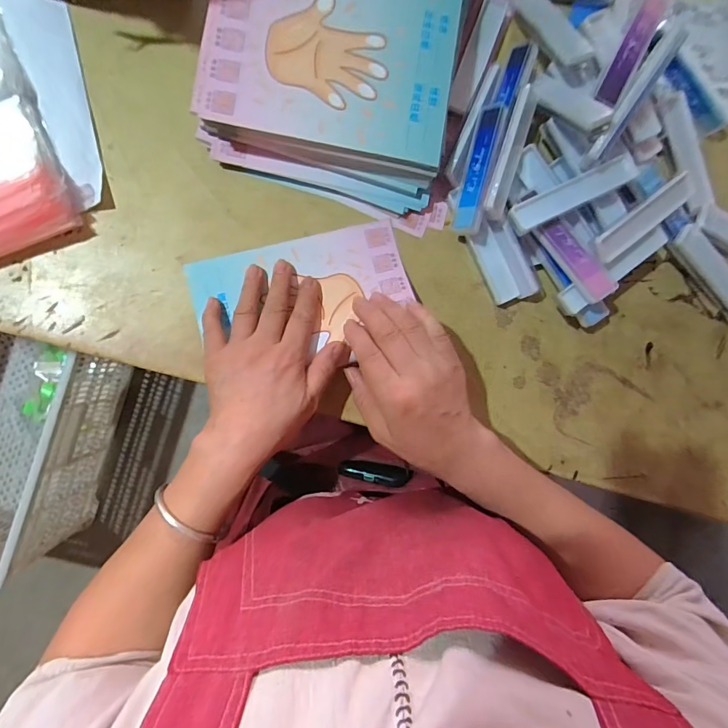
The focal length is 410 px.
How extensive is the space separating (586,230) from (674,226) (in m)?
0.112

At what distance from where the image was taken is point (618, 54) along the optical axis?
1.232 ft

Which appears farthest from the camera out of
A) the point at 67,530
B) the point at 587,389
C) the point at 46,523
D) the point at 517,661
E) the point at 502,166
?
the point at 67,530

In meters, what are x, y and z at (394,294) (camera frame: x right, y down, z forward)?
(0.030, -0.069, 0.408)

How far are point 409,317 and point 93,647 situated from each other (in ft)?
1.168

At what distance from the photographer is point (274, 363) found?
0.357m

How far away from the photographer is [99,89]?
0.399 m

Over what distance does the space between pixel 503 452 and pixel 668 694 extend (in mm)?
176

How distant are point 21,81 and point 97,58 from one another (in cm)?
7.1

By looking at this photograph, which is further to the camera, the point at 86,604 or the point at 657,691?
the point at 86,604

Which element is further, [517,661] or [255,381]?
[255,381]

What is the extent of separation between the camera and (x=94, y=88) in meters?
0.398

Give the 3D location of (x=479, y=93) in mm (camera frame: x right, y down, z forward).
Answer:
(117, -273, 415)

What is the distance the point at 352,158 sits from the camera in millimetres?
380

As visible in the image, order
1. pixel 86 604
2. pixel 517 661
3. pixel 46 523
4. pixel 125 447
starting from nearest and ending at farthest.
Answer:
pixel 517 661, pixel 86 604, pixel 46 523, pixel 125 447

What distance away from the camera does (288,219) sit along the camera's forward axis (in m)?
0.412

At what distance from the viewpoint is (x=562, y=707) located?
0.642ft

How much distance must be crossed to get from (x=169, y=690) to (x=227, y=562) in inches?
3.16

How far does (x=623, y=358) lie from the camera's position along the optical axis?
0.457 meters

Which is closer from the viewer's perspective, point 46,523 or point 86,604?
point 86,604

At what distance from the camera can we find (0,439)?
3.587 ft

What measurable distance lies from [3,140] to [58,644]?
1.422 feet

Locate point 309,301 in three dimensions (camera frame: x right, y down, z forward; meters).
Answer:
(-0.052, -0.060, 0.394)
